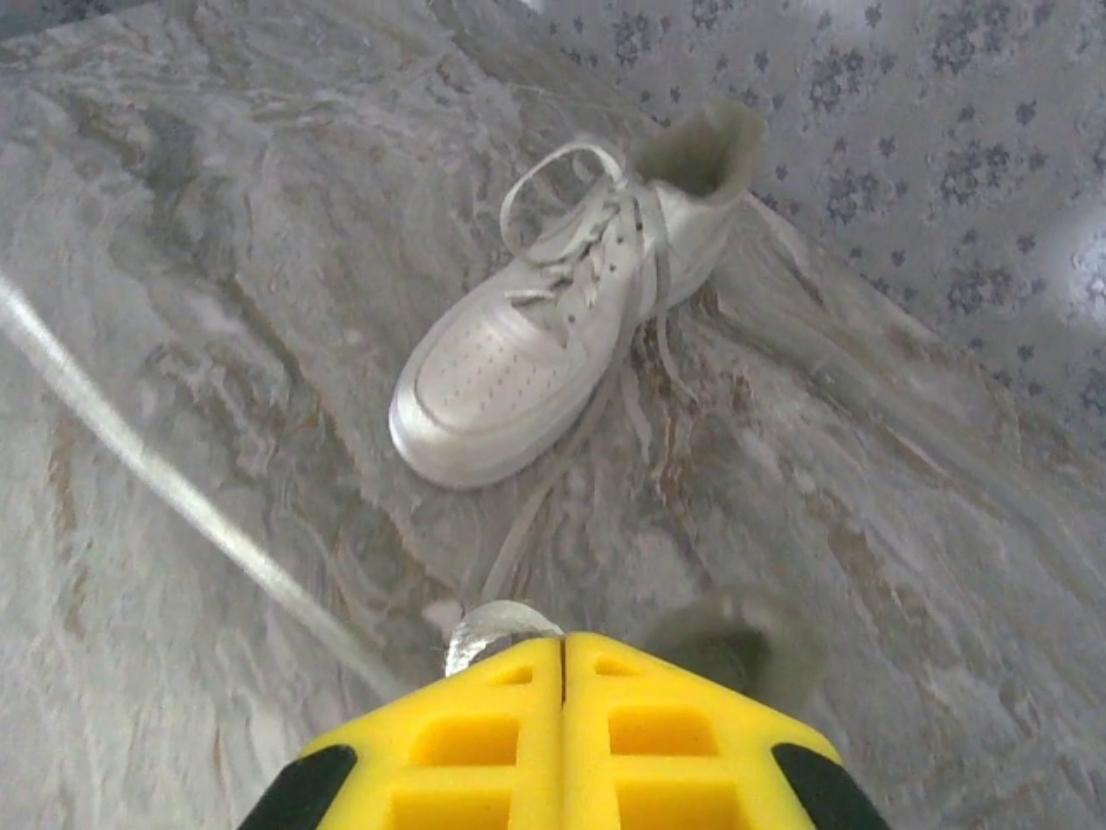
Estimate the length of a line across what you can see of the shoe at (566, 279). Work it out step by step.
Physical size ≈ 28.5 cm
Opposite edges: (403, 455), (730, 103)
Size in the image = sqrt((730 - 403)^2 + (455 - 103)^2) = 480 px
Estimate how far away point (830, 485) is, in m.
0.42
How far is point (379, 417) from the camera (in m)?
0.39
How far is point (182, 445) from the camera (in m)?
0.36
